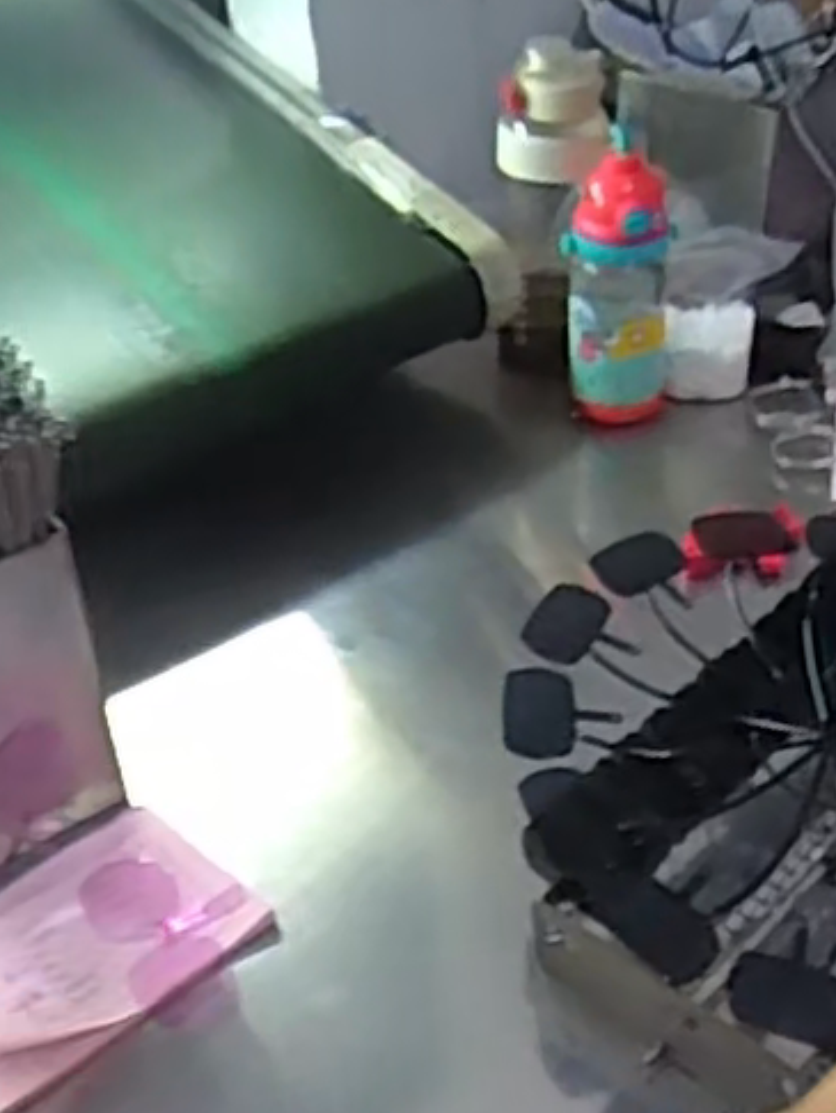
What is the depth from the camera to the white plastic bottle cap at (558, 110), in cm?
110.1
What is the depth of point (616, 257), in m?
1.08
